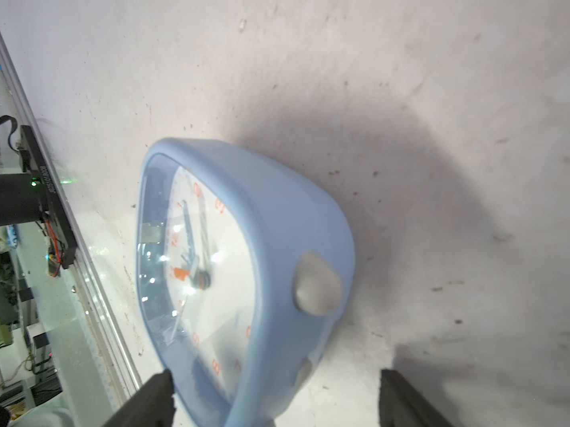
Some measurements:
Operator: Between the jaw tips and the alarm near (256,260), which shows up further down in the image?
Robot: The jaw tips.
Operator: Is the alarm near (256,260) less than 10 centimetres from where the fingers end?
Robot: Yep.
